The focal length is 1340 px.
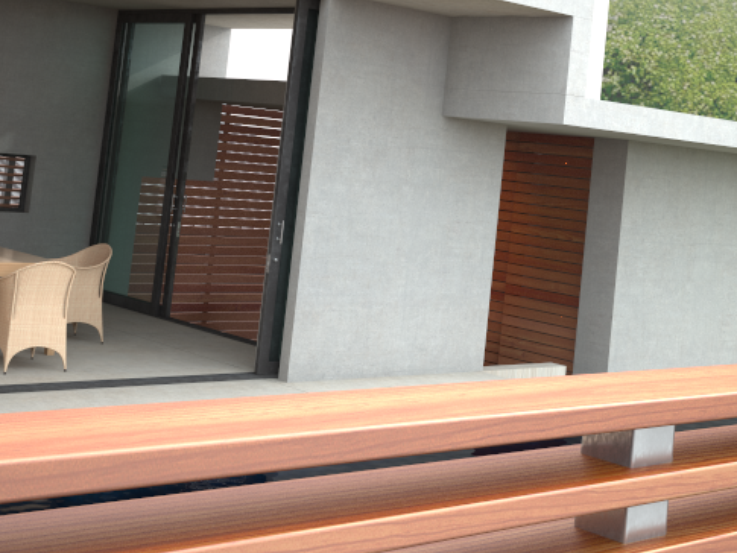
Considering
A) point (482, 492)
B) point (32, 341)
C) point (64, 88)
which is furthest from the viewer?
point (64, 88)

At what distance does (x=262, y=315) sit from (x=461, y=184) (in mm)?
2288

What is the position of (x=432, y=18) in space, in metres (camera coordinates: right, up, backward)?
(0.56, 2.32, -12.02)

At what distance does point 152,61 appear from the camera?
14818mm

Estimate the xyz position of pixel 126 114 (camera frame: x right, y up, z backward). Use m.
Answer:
(-2.68, 1.80, -15.18)

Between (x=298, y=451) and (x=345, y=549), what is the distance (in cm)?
11

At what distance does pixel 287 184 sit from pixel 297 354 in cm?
141

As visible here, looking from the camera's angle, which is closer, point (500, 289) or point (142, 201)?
point (142, 201)

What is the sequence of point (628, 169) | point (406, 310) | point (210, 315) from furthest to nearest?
1. point (210, 315)
2. point (628, 169)
3. point (406, 310)

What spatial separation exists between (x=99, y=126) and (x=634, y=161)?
6.02 meters

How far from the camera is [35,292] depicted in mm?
10807

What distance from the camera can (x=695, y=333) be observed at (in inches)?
598

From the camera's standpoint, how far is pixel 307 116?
11.4 m

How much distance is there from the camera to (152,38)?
1484 centimetres

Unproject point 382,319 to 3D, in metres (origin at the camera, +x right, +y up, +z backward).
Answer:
(0.13, -0.37, -12.13)

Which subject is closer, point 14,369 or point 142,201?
point 14,369

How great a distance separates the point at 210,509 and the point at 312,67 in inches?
410

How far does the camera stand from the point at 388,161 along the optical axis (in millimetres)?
11917

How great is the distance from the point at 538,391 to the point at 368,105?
404 inches

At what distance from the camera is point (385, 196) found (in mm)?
11948

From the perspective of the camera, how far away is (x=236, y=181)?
56.7ft

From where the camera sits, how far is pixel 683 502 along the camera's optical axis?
5.98ft

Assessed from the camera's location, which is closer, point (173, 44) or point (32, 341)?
point (32, 341)
